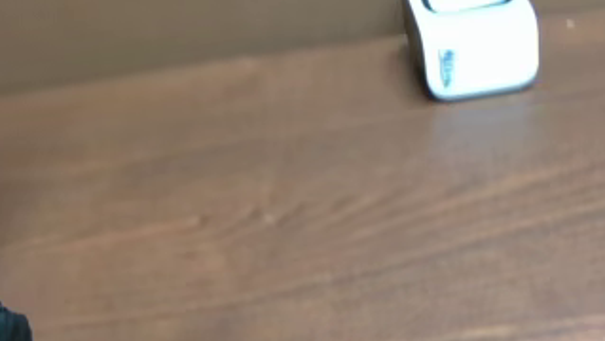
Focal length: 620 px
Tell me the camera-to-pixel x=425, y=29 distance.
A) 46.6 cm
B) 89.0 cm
A) 46.6 cm
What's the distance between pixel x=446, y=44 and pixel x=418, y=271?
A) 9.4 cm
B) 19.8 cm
B) 19.8 cm
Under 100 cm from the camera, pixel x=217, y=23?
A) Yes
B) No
A) Yes
